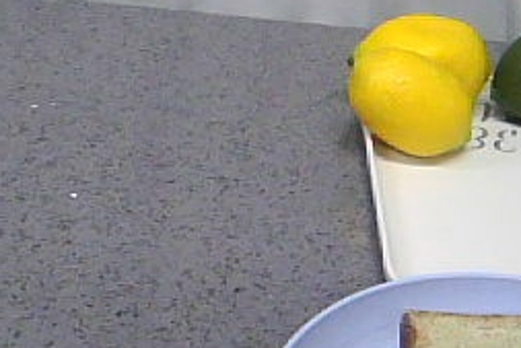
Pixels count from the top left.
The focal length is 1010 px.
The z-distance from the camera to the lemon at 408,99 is 573 millimeters.
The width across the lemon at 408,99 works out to 52 millimeters.
